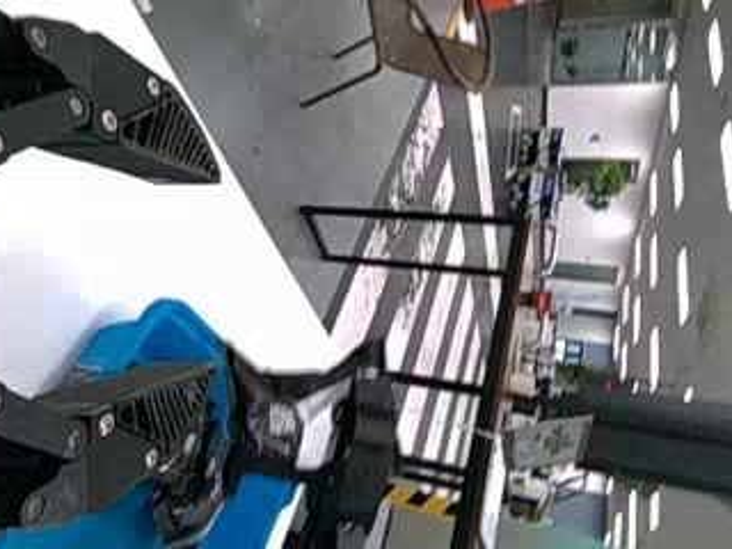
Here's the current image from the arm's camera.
> What's the 3D distance the point at (707, 232) to the point at (403, 90)? Roughly is fine.
Close to 16 feet.
> What's the 3D distance the point at (726, 426) to the point at (625, 337)? Roughly is fine.
Close to 25 feet.
> What's the 3D distance the point at (341, 293) to the point at (266, 92)? Roughly is fine.
Close to 4 feet.
